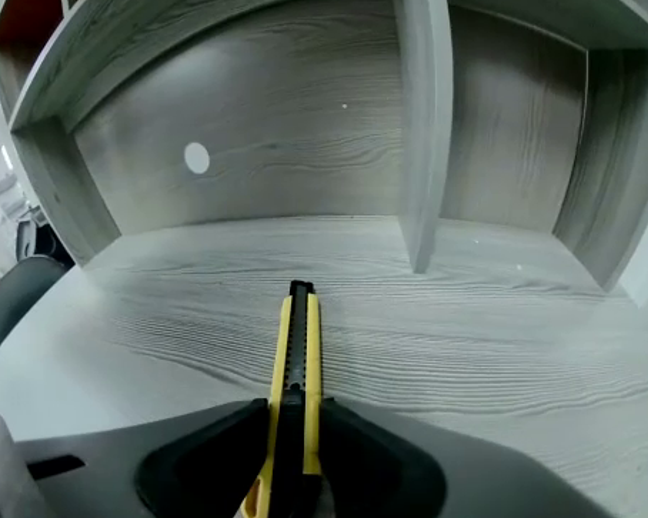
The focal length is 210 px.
The distance from the camera to the knife seen at column 299, row 380 is 0.10 metres.
Comparing how far point column 387, row 237 and point column 477, row 300 are from the camera, the nearer is point column 477, row 300.
The depth of point column 458, row 257 is 0.21 metres.
The distance of the knife seen at column 299, row 380 from point column 461, row 418 is about 0.09 metres.
In this photo, of point column 132, row 201 and point column 494, row 293, the one closer to the camera is point column 494, row 293.
Of point column 461, row 418 and point column 476, row 250, the more remote from the camera is point column 476, row 250.
The vector from point column 132, row 201 to point column 387, row 237 has a length of 0.49 metres.
